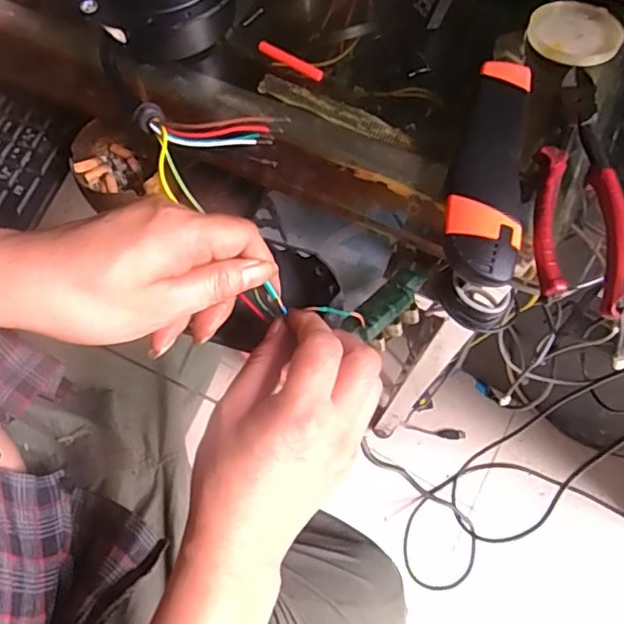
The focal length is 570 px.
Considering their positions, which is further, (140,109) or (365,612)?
(365,612)

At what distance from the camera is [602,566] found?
41.62 inches

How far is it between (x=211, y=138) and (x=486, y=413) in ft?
3.065

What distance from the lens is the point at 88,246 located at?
281mm

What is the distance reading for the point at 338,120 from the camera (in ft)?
1.139

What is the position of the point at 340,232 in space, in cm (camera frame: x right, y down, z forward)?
(2.2, -6.3, 45.2)

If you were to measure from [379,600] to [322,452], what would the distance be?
254 millimetres

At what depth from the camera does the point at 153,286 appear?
289 mm

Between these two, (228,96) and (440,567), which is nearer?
(228,96)

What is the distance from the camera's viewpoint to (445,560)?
3.409 ft

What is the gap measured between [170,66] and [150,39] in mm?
27

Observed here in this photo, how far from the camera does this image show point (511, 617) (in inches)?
40.98

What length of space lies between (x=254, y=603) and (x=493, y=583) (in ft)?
2.950

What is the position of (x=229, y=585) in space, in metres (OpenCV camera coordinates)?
(-0.044, 0.145, 0.302)

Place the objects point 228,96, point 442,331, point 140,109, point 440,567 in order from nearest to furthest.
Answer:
point 140,109, point 228,96, point 442,331, point 440,567

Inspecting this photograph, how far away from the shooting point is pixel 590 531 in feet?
3.523

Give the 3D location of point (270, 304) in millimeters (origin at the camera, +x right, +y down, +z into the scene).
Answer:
(-27, -5, 367)

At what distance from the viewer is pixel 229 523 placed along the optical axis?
301 millimetres

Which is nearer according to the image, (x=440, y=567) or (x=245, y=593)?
(x=245, y=593)

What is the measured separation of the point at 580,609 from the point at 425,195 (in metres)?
1.017

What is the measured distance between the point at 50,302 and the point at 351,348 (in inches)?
6.46

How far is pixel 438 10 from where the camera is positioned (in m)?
0.354

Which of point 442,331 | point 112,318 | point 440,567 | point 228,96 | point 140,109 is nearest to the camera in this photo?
point 112,318
